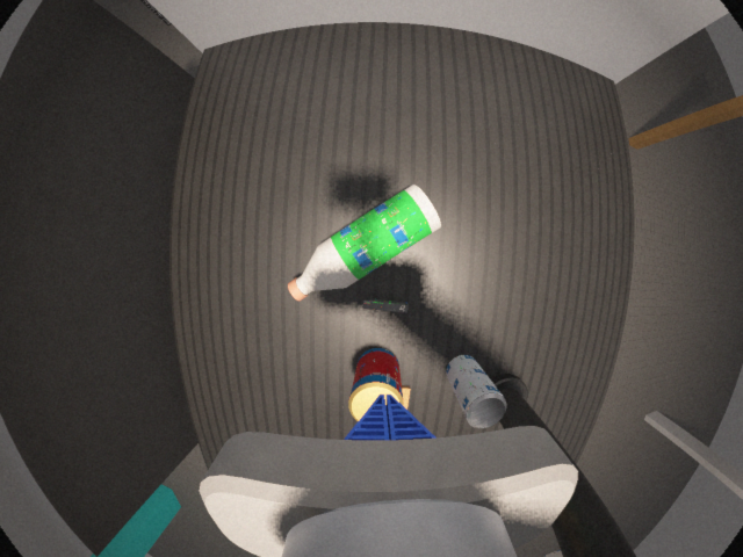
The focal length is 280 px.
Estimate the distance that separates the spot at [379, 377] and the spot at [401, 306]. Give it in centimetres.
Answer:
11.5 cm.
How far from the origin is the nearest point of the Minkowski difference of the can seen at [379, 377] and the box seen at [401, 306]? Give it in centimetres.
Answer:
6.2 cm.
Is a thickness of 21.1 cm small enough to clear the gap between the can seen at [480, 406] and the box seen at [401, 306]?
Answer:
No.
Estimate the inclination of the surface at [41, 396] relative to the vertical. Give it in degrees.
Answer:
0°.
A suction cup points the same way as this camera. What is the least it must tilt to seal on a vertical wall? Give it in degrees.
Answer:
83°.
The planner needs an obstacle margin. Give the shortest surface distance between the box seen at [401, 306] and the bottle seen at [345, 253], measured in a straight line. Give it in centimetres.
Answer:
3.2 cm.
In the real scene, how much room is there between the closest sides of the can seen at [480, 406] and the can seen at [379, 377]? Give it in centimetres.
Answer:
7.6 cm.
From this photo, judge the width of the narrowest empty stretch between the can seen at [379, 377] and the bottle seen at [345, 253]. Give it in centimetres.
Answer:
10.5 cm.
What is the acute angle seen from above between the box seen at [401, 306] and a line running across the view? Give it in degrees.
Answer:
6°.
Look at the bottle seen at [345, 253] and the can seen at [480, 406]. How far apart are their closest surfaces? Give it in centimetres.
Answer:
18.6 cm.
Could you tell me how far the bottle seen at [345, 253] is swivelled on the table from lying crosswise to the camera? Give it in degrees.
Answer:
33°.
